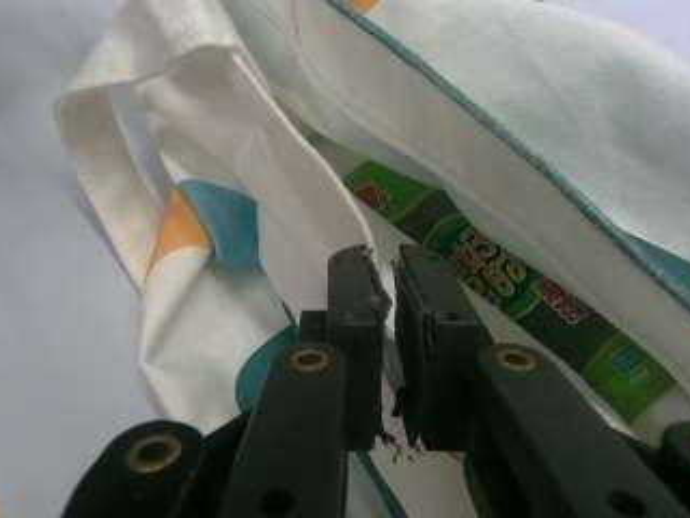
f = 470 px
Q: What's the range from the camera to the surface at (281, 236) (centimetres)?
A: 16.2 centimetres.
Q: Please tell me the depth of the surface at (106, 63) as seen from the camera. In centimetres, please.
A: 16.3 centimetres.
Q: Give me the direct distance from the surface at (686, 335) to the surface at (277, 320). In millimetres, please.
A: 135 millimetres.
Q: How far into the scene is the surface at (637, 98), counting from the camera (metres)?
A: 0.168 metres.
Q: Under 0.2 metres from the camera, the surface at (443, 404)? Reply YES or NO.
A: YES.
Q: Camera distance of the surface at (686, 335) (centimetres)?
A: 9.3 centimetres.
